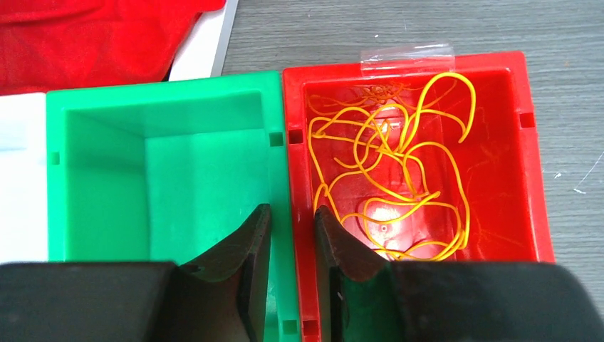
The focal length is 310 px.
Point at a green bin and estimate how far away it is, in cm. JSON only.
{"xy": [169, 158], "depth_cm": 22.7}
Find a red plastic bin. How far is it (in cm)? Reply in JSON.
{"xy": [496, 156], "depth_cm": 16.9}
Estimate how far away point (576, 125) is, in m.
0.220
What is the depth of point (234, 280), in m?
0.067
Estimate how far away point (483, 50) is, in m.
0.226
